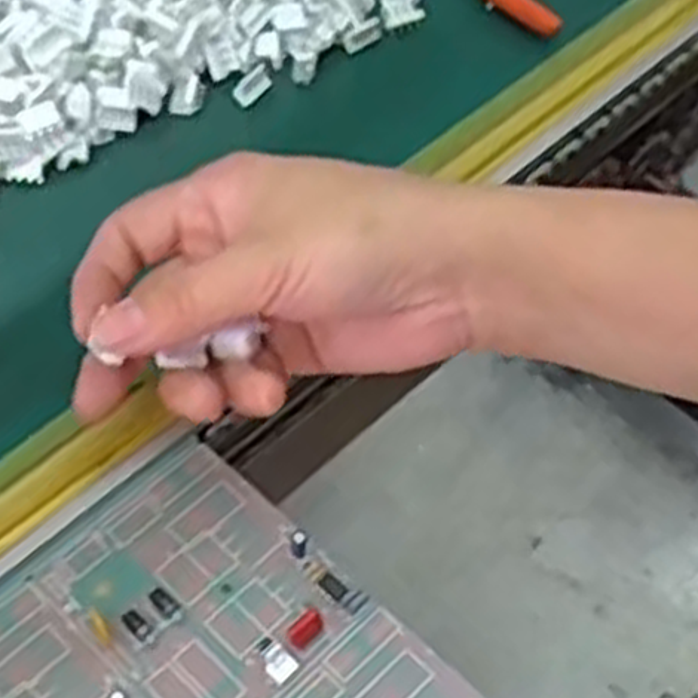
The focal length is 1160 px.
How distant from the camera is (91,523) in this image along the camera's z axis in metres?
0.377

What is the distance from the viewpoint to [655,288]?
343 mm

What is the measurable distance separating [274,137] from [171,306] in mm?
159

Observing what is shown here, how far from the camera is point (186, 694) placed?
343 millimetres

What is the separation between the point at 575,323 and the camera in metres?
0.351

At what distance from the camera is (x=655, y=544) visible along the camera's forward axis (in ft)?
1.611

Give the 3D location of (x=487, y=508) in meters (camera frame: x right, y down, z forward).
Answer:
(0.060, 0.069, 0.498)

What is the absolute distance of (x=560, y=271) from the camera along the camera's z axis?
0.340 meters

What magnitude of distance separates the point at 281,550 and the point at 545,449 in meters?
0.182

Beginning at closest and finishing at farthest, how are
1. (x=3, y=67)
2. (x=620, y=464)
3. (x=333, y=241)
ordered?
1. (x=333, y=241)
2. (x=3, y=67)
3. (x=620, y=464)

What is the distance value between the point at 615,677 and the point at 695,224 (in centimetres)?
20.2

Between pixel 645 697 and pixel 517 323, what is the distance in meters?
0.188

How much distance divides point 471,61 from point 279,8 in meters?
0.081

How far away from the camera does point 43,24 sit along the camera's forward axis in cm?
45.4

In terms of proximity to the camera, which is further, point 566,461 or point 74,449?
point 566,461

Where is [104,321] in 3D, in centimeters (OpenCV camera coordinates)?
(-7.1, -0.8, 33.9)

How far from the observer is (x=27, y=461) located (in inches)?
14.71

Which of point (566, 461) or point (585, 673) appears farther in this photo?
point (566, 461)

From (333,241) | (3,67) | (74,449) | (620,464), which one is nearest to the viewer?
(333,241)

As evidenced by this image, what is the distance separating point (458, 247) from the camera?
1.099ft

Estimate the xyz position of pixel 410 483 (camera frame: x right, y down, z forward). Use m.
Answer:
(0.027, 0.059, 0.501)

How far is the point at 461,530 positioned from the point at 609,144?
0.174 m

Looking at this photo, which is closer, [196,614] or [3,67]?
[196,614]
